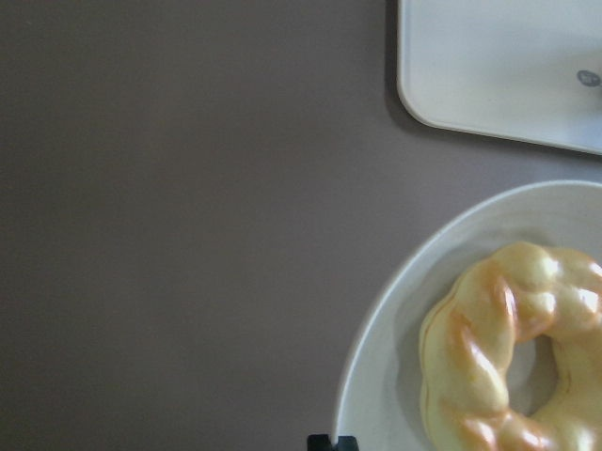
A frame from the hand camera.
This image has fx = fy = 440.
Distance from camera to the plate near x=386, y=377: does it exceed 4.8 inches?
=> yep
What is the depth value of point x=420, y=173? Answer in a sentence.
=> The range from the camera to point x=420, y=173 is 367 millimetres.
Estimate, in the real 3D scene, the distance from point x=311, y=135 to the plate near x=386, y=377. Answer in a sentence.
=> The vector from point x=311, y=135 to the plate near x=386, y=377 has a length of 208 millimetres.
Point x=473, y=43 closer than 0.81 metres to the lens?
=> yep
